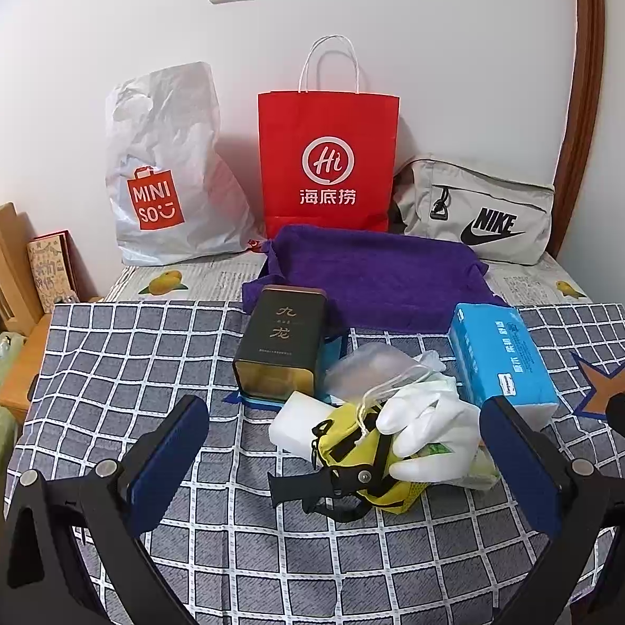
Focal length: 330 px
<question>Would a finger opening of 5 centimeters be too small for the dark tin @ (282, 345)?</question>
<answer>Yes</answer>
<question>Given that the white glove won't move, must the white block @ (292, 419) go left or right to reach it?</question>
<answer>right</answer>
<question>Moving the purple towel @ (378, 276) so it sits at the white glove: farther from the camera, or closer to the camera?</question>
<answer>closer</answer>
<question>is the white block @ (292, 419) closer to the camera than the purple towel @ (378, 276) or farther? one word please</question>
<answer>closer</answer>
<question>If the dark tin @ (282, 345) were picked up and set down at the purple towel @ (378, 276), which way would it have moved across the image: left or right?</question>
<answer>right</answer>
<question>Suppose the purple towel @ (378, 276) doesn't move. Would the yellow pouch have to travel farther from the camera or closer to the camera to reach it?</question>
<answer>farther</answer>
